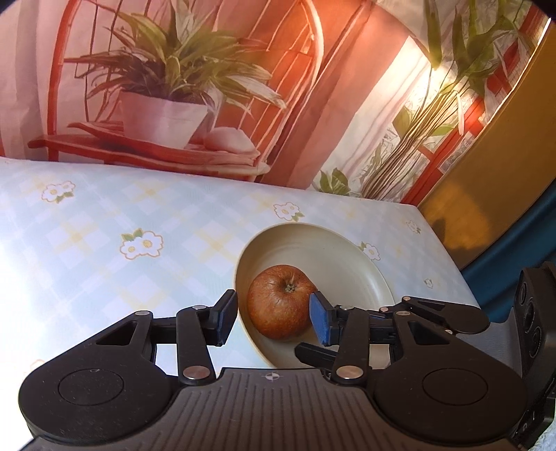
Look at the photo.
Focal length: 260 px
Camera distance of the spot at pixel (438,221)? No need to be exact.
The camera is 27in from the spot at pixel (438,221).
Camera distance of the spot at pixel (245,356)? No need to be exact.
The camera is 8in from the spot at pixel (245,356).
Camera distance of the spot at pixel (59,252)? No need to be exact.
The camera is 8in from the spot at pixel (59,252).
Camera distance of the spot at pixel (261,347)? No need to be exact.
The camera is 8in from the spot at pixel (261,347).
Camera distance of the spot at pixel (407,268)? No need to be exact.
The camera is 15in from the spot at pixel (407,268).
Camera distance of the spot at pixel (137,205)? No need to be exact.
The camera is 11in from the spot at pixel (137,205).
